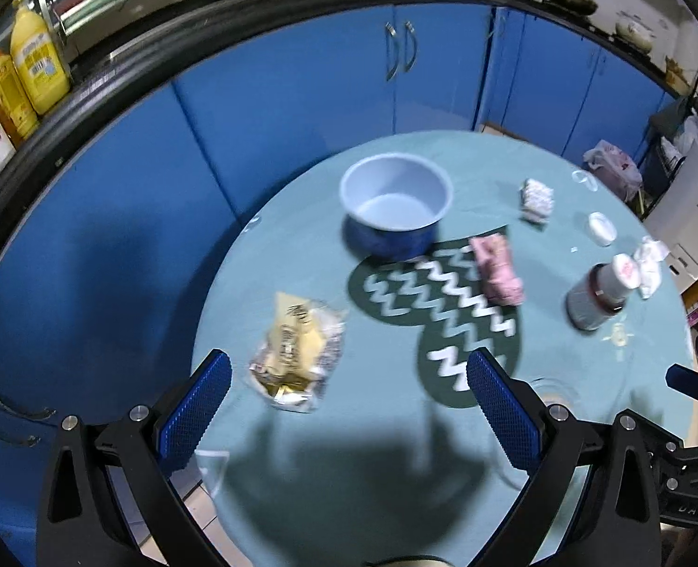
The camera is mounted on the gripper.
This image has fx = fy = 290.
distance from camera to the blue bowl at (396,203) - 25.6 cm.
more remote of the round teal-clothed table at (396,442) and the spot at pixel (497,53) - The spot at pixel (497,53).
the spot at pixel (453,151) or the heart-shaped zigzag mat at (443,311) nearer camera - The heart-shaped zigzag mat at (443,311).
distance from the blue bowl at (396,203) to the spot at pixel (510,129) - 151.3 cm.
Euclidean distance the round teal-clothed table at (396,442) to the small patterned wrapper at (536,198) - 25.6 cm.
the crumpled yellow wrapper at (298,353) depth value - 17.9 cm.
shallower of the pink crumpled wad at (497,270) and the small patterned wrapper at (536,198) - The pink crumpled wad.
d(the heart-shaped zigzag mat at (443,311), the pink crumpled wad at (497,270)) - 5.1 cm.
